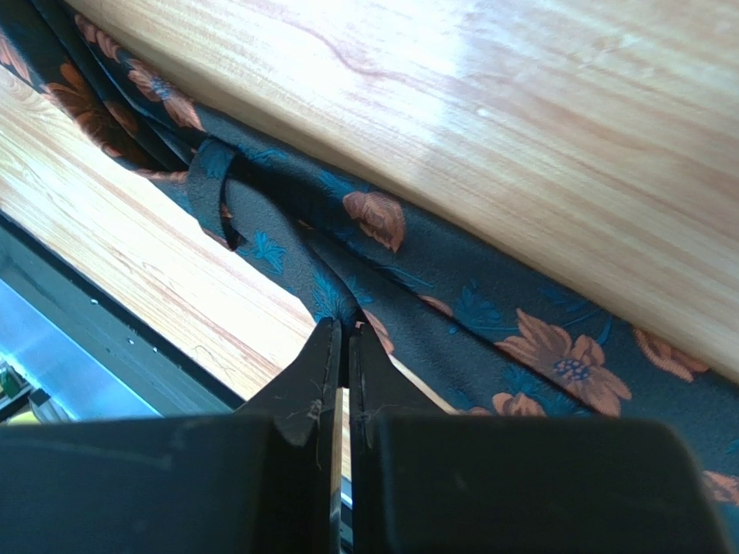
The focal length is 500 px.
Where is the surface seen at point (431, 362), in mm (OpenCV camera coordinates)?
(21, 29, 173)

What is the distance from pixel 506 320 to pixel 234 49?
0.121 metres

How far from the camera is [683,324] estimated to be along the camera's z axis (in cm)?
12.7

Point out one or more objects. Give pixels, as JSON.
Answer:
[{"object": "tie", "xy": [513, 289]}]

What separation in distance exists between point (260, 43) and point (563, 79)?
0.091m

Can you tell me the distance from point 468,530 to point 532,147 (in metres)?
0.109

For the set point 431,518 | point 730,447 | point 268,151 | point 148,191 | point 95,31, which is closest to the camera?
point 431,518

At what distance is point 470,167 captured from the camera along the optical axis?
13.5cm

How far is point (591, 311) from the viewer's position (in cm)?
13.8

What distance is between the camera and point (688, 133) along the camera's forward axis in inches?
4.04

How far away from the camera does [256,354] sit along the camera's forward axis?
11.05 inches

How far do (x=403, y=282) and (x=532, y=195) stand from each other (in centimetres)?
5.3

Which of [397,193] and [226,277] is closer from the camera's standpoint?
[397,193]

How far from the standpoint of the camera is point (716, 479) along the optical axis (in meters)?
0.138

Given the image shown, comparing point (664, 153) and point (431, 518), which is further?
point (664, 153)

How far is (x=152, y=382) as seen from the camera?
420 mm

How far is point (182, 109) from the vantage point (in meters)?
0.181

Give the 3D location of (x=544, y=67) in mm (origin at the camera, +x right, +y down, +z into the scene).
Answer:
(38, -46, 110)
